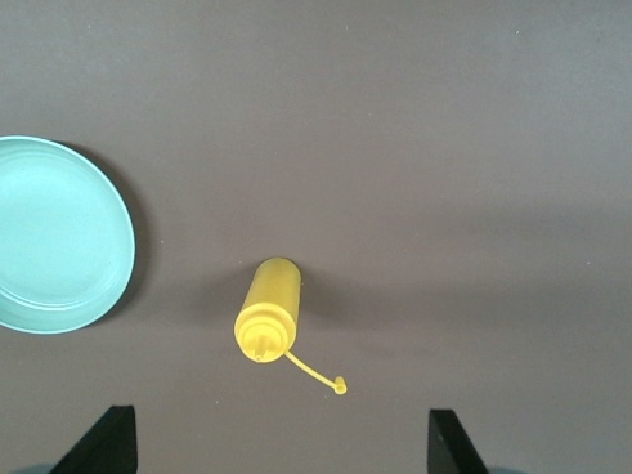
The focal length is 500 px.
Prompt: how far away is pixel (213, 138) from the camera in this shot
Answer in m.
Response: I'd say 0.485 m.

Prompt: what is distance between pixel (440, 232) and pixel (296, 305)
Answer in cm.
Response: Estimated: 18.2 cm.

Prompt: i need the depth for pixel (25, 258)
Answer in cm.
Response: Looks like 50.7 cm.

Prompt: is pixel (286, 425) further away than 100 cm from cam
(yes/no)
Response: no

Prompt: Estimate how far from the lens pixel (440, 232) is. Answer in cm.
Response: Around 50.7 cm.

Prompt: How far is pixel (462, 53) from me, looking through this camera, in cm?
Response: Estimated at 46.6 cm.

